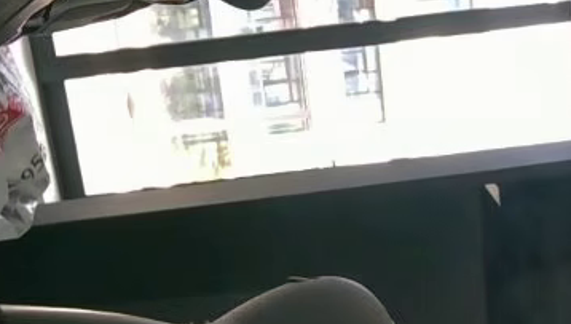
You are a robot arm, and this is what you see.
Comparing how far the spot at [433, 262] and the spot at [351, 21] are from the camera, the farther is the spot at [351, 21].
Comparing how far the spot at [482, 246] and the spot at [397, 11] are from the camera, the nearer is the spot at [482, 246].
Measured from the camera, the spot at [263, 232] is 34.3cm away.
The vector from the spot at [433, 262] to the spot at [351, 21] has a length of 183.8cm.
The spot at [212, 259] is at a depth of 34.7cm.
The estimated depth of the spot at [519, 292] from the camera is 34.6cm.
